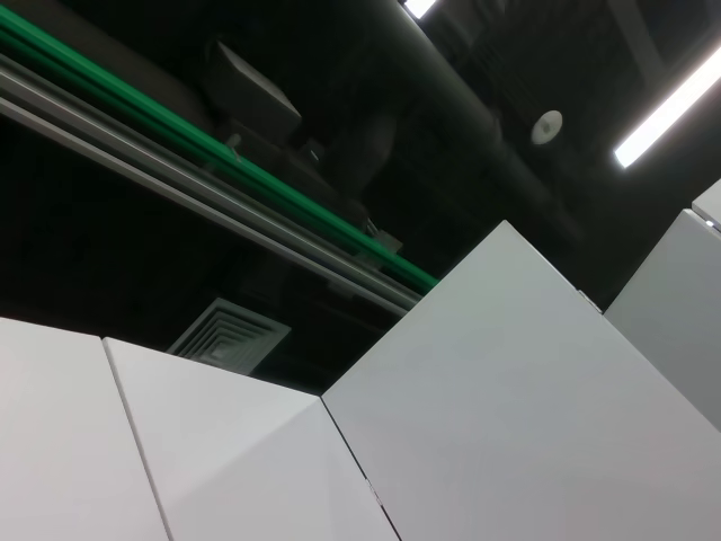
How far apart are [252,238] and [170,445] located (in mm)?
1798

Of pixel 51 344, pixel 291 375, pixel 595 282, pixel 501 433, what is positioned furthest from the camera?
pixel 595 282

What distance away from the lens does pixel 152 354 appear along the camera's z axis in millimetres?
823

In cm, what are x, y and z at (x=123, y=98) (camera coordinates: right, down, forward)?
(-65.2, -50.0, 196.3)

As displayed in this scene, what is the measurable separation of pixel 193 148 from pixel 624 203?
384.4cm

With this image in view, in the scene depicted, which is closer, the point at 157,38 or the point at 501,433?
the point at 501,433

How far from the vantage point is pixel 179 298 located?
2.880 metres

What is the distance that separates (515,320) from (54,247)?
1.960 m

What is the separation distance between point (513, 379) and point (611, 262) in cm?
448.7

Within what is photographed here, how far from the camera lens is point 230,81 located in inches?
88.47

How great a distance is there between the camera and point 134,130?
204.2 cm

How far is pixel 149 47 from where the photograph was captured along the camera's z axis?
7.485 feet

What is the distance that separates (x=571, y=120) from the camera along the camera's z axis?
166.80 inches

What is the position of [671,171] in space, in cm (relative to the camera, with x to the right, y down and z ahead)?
(226.3, -73.1, 492.2)

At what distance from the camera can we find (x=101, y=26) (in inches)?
84.82

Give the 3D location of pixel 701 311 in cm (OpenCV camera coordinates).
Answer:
(68.1, 7.3, 135.6)

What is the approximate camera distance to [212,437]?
77.6 centimetres

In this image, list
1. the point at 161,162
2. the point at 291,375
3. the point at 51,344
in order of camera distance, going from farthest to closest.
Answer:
the point at 291,375, the point at 161,162, the point at 51,344

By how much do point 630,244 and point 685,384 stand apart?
12.792ft

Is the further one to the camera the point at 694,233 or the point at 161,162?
the point at 161,162

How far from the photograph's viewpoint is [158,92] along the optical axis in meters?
2.148

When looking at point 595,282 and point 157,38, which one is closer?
point 157,38

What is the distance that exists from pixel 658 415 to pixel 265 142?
6.153 ft
